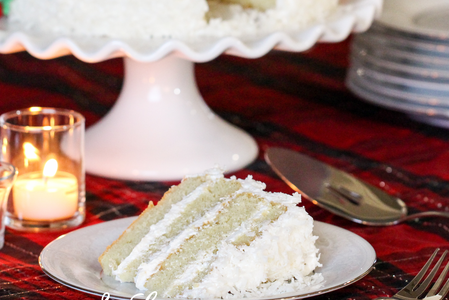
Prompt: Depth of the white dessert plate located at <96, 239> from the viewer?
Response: 0.692 m

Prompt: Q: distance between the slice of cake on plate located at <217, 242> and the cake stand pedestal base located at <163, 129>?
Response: 0.234 m

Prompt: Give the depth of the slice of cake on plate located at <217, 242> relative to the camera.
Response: 0.656 m

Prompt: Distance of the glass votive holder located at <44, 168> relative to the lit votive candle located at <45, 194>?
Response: 0.020 m

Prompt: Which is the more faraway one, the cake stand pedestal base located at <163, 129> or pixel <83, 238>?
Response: the cake stand pedestal base located at <163, 129>

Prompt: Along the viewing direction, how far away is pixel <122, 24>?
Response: 0.830 m

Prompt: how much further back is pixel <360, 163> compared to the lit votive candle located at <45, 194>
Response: 0.120 m

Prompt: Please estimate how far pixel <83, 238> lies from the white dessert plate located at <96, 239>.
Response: 0.007 m

